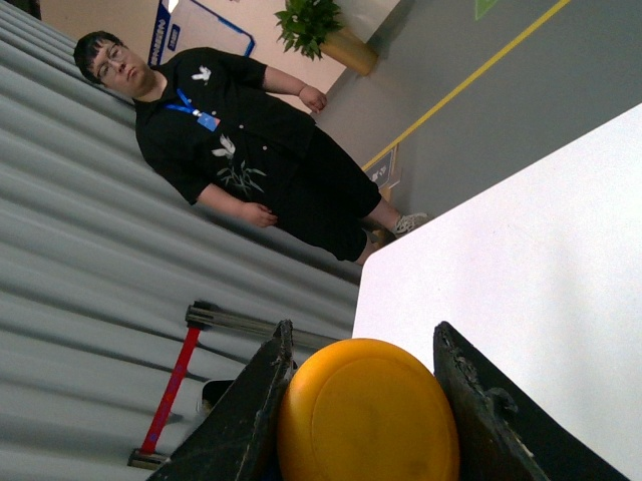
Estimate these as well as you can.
[request] depth from camera for the round yellow cap
[reply] 2.9 in
